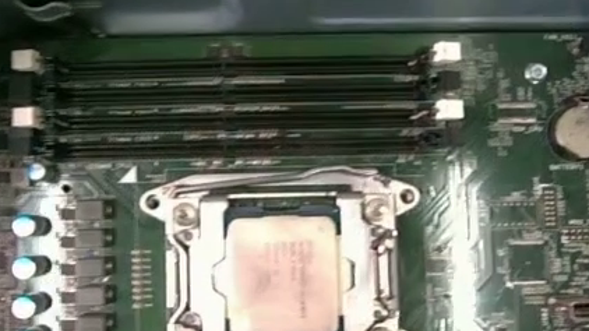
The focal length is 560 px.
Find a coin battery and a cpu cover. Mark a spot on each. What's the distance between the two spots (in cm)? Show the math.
Coin battery: at (579, 130), depth ~ 20.4 cm
Cpu cover: at (193, 266), depth ~ 19.8 cm
Offset across the image ~ 15.1 cm
Depth offset = 20.4 - 19.8 = 0.6 cm
Distance = sqrt(offset across the image**2 + depth offset**2) = sqrt(15.1**2 + 0.6**2) = 15.1 cm
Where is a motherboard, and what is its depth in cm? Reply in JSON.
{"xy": [526, 266], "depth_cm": 20.7}
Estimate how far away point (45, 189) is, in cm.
20.4
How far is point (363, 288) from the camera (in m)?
0.197
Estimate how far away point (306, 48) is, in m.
0.208
